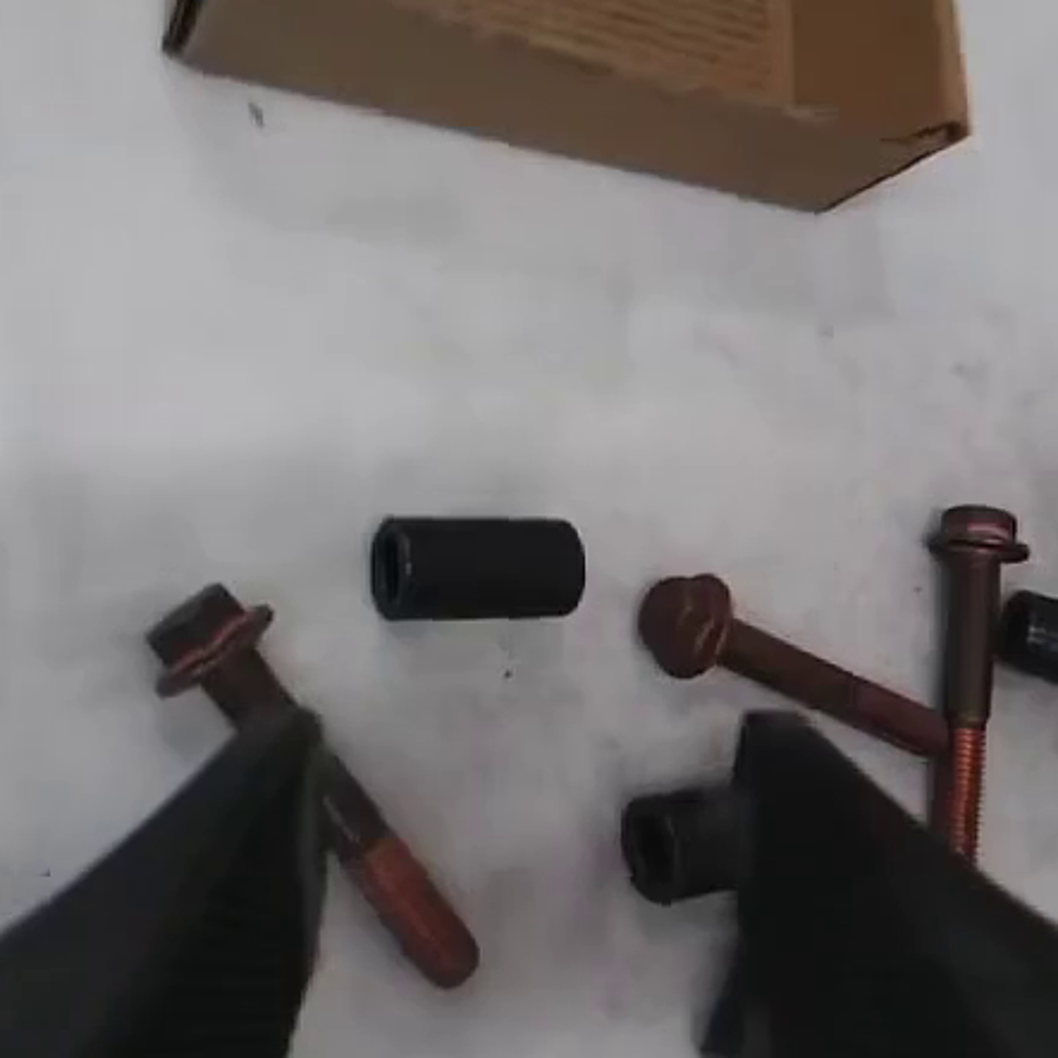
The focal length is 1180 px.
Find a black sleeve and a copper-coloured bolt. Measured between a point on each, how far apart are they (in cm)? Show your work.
Black sleeve: at (478, 569), depth ~ 19.7 cm
Copper-coloured bolt: at (371, 849), depth ~ 18.7 cm
Difference in the image plane ~ 4.7 cm
Depth difference = 19.7 - 18.7 = 1.0 cm
Total distance = sqrt(difference in the image plane**2 + depth difference**2) = sqrt(4.7**2 + 1.0**2) = 4.8 cm
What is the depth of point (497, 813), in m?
0.205
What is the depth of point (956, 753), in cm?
24.4
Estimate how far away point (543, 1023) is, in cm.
20.0
